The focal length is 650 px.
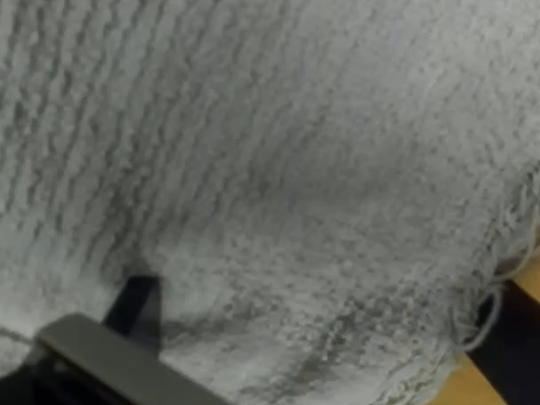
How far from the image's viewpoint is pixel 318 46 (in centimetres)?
13.6

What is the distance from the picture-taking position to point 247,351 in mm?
162

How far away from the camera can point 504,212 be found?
15.7 cm

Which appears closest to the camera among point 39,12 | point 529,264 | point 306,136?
point 39,12

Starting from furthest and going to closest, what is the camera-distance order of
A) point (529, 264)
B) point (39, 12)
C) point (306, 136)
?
point (529, 264)
point (306, 136)
point (39, 12)

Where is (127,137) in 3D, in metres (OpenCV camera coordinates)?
(-0.030, -0.014, 0.136)

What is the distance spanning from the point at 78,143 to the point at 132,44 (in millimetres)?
24

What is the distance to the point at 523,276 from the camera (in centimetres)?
16.9

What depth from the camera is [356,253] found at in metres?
0.16

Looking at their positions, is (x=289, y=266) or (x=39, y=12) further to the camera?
(x=289, y=266)

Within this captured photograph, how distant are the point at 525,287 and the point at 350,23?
0.268 feet

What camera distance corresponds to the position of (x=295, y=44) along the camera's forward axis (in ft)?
0.44

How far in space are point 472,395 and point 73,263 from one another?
0.11 metres

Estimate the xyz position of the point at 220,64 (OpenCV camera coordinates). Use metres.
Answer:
(-0.010, -0.028, 0.134)

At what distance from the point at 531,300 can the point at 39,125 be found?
4.50 inches

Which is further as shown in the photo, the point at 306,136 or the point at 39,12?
the point at 306,136

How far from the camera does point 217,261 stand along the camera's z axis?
6.00 inches

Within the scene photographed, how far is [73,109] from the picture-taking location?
0.431ft

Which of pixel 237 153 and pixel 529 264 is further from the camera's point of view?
pixel 529 264

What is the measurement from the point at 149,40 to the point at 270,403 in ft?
0.32

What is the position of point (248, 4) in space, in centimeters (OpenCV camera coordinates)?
(-0.4, -3.9, 13.0)

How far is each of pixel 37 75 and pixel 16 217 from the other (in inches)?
1.28

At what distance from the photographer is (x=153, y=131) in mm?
137
